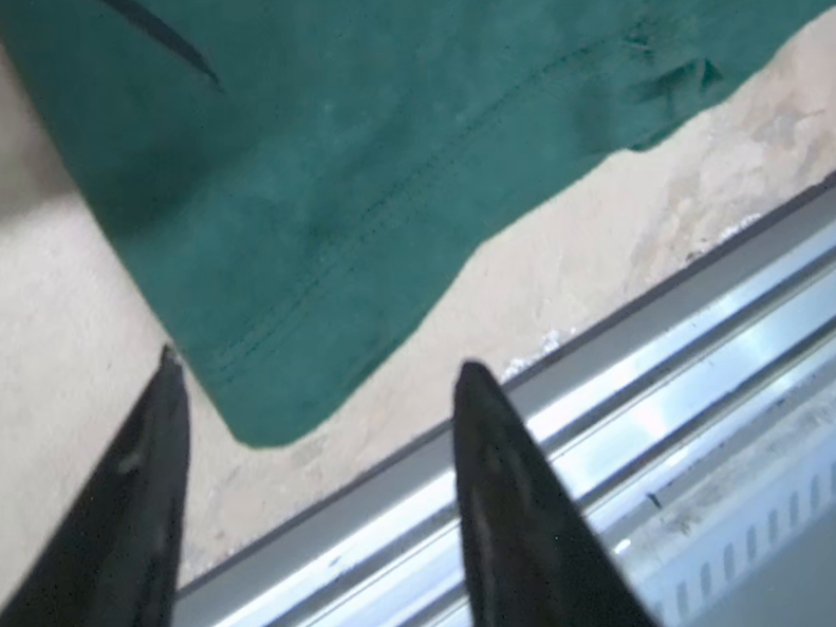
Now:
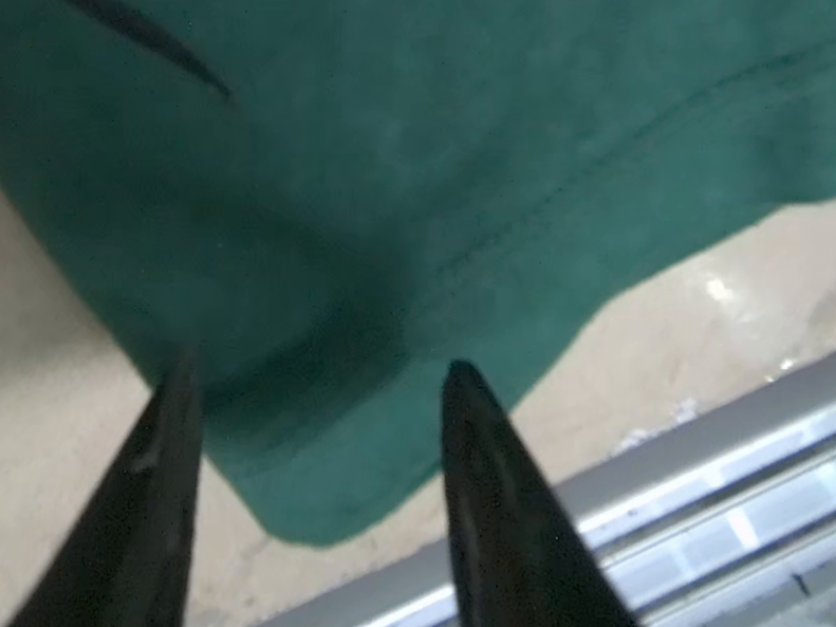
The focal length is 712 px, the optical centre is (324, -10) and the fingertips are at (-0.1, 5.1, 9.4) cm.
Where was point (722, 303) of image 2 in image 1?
[568, 246]
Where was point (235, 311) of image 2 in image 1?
[220, 245]
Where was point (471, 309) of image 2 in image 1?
[388, 242]
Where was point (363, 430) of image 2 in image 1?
[315, 337]
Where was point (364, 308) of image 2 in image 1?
[313, 242]
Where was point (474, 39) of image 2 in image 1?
[380, 41]
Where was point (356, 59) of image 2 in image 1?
[302, 55]
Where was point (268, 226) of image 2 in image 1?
[242, 186]
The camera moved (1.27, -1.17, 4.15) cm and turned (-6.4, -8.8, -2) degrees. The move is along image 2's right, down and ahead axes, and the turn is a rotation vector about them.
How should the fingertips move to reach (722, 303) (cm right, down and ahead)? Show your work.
Same point in image 1: (568, 246)
Lens distortion: small
Without the rotation = (568, 246) rotated by (6.4, 8.8, 2) degrees = (679, 183)
Parallax in y = 183 − 303 = -120 px
Pixels from centre = 183 − (-10) = 193 px
Depth = (focal length × move down − pixels from centre × move ahead) / parallax = (712 × (-1.17) − 193 × 4.15) / (-120) = (-833.04 − 800.95) / (-120) = -1633.99 / (-120) = 13.6 cm
Right of the camera ≈ 7.6 cm
Down from the camera ≈ 5.6 cm
Offset = (right, down, depth) − fingertips = (7.6, 5.6, 13.6) − (-0.1, 5.1, 9.4) = (7.7, 0.5, 4.2) cm
Would closing now pinch that exact spot? no
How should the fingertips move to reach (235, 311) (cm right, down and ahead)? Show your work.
Same point in image 1: (220, 245)
Lens distortion: small
Without the rotation = (220, 245) rotated by (6.4, 8.8, 2) degrees = (325, 154)
Parallax in y = 154 − 311 = -157 px
Pixels from centre = 154 − (-10) = 164 px
Depth = (focal length × move down − pixels from centre × move ahead) / parallax = (712 × (-1.17) − 164 × 4.15) / (-157) = (-833.04 − 680.6) / (-157) = -1513.64 / (-157) = 9.6 cm
Right of the camera ≈ -1.2 cm
Down from the camera ≈ 4.1 cm
Offset = (right, down, depth) − fingertips = (-1.2, 4.1, 9.6) − (-0.1, 5.1, 9.4) = (-1.1, -1.0, 0.2) cm
Would closing now pinch that exact spot? maybe
